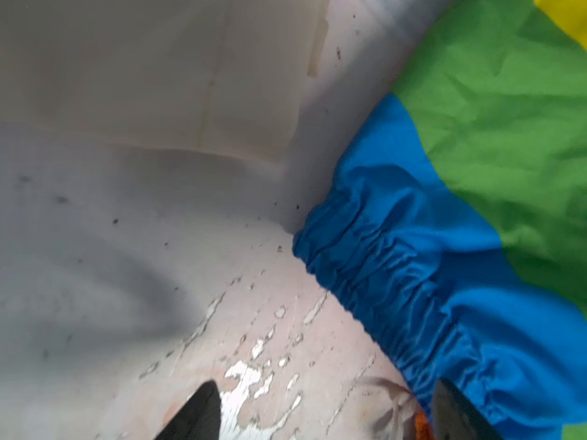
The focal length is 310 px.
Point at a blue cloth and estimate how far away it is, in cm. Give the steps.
Pixel: (399, 247)
Edge pixels: (337, 167), (561, 429)
Span in the image = sqrt((561 - 337)^2 + (429 - 167)^2) = 345 px
Real span: about 14.3 cm
Depth = focal length * real span / span in the image = 310 * 14.3 / 345 = 12.8 cm
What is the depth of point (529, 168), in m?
0.14
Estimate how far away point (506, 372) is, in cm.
13.0
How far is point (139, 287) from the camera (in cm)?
10.2
